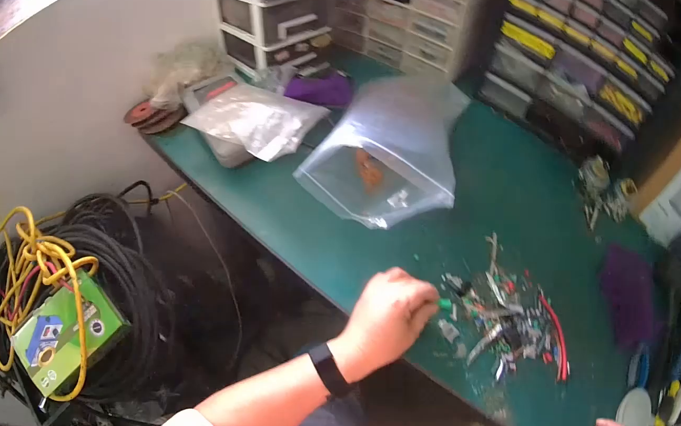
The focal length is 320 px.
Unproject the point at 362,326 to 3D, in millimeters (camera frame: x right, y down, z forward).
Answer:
(23, 117, 320)

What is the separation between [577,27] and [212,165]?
0.697 metres

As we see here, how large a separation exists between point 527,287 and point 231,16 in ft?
2.559

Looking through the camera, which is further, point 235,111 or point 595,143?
point 595,143

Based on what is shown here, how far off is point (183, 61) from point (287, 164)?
36.7cm

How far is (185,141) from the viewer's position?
0.526 m

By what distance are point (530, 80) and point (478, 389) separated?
59.8 centimetres

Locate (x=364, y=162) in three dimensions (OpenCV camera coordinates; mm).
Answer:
(37, -79, 500)

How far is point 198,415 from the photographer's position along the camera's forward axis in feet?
0.884

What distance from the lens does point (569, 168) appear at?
566 millimetres

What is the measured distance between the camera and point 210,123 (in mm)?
470

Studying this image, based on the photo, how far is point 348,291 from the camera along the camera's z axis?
41.5cm

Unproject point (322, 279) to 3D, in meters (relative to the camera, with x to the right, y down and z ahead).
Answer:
(-0.024, 0.089, 0.424)

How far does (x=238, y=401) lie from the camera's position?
0.282 meters

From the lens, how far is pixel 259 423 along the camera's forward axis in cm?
28.0

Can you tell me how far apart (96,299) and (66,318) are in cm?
5.8

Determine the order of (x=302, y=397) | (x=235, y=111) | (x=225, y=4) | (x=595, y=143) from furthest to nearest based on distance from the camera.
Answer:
(x=225, y=4)
(x=595, y=143)
(x=235, y=111)
(x=302, y=397)

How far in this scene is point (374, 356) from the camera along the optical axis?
12.13 inches

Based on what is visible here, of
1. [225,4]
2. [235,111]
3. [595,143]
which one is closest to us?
[235,111]

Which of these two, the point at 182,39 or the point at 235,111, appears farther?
the point at 182,39

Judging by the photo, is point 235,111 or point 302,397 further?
point 235,111

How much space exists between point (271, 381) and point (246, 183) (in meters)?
0.292

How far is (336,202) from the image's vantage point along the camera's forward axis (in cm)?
42.7
